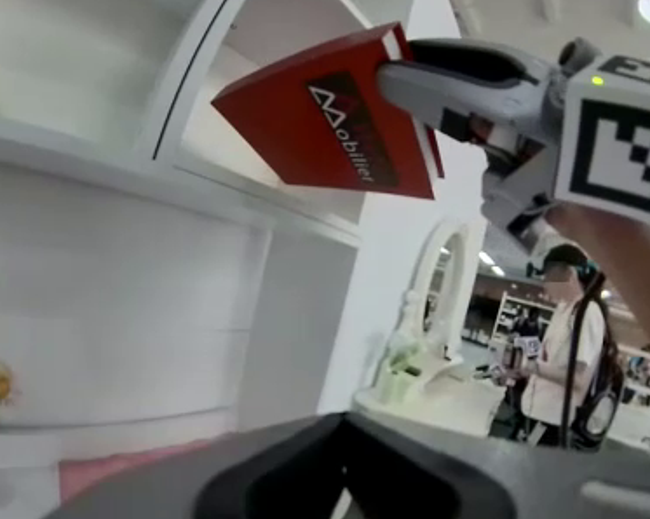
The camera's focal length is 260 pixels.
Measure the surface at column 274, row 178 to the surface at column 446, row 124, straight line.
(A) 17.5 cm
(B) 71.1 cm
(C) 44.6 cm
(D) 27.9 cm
C
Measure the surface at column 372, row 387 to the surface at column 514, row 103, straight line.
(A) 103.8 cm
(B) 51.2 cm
A
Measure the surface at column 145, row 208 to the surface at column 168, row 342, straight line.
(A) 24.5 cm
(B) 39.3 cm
A
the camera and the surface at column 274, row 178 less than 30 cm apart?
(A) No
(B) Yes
A
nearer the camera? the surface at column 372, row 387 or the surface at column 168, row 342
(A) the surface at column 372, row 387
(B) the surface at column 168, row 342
B
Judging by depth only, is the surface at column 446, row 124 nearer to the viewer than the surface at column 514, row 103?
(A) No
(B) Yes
A
